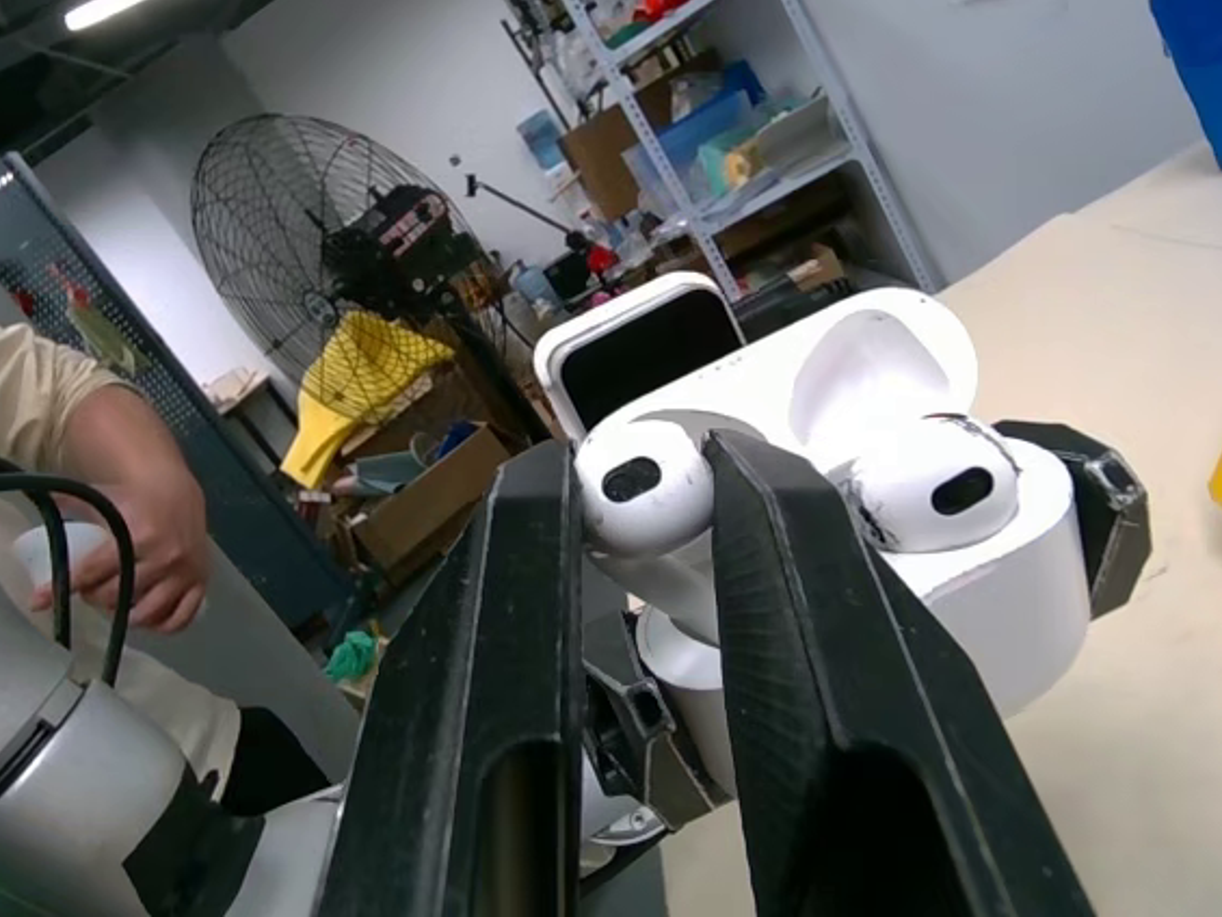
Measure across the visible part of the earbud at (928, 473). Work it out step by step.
Real size ≈ 1.7 cm
Opposite edges: (910, 425), (956, 549)
Size in pixels = √((956 − 910)² + (549 − 425)²) = 132 px
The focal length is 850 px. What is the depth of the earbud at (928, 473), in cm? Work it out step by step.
Distance = focal length × real size ÷ size in pixels = 850 × 1.7 ÷ 132 = 10.9 cm
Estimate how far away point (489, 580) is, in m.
0.070
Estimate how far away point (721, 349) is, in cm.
20.5
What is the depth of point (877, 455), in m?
0.113
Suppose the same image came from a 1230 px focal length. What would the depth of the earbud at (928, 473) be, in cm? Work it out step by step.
Distance = focal length × real size ÷ size in pixels = 1230 × 1.7 ÷ 132 = 15.8 cm
